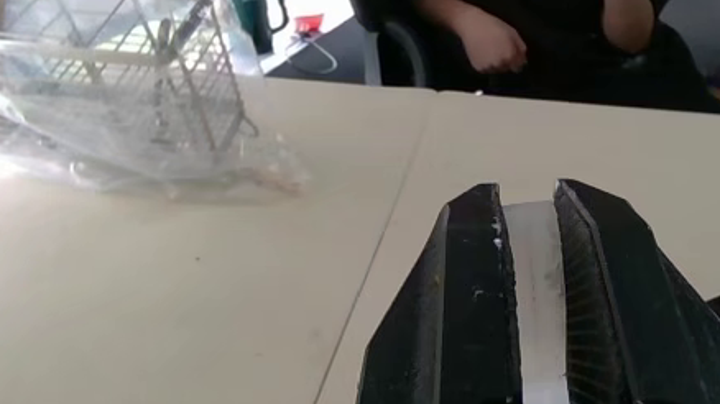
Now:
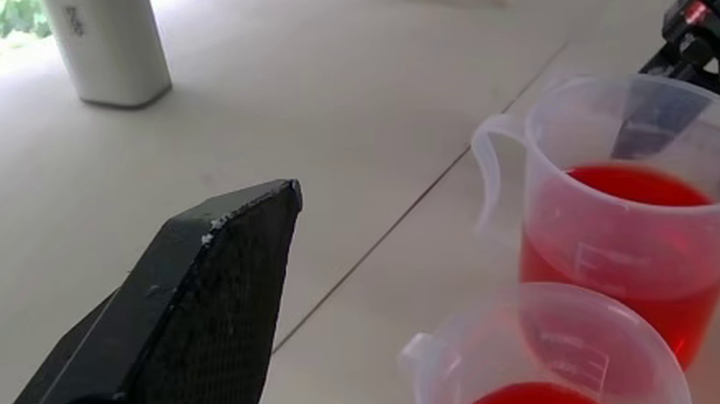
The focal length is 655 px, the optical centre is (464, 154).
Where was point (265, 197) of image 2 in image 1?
on the gripper
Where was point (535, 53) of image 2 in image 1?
[351, 257]
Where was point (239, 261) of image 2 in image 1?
on the gripper
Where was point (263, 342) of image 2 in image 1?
on the gripper
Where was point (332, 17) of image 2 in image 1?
[79, 250]
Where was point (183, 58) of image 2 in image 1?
out of view
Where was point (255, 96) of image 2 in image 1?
out of view
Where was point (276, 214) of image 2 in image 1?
on the gripper
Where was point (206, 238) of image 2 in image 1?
on the gripper
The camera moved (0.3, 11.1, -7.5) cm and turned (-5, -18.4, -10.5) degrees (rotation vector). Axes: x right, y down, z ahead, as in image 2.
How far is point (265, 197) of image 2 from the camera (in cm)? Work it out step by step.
In image 1: it moves with the camera, so can't triangulate
Depth ≈ 8.7 cm
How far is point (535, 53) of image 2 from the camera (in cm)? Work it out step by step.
In image 1: (351, 257)
Lens distortion: small
Corrected for the turn = (351, 257) rotated by (5, 18.4, 10.5) degrees = (551, 196)
Parallax in y = 196 − 53 = 143 px
Pixels from centre = 196 − 154 = 42 px
Depth = (focal length × move down − pixels from centre × move ahead) / parallax = (655 × 11.1 − 42 × (-7.5)) / 143 = (7270.5 − (-315)) / 143 = 7585.5 / 143 = 53.0 cm
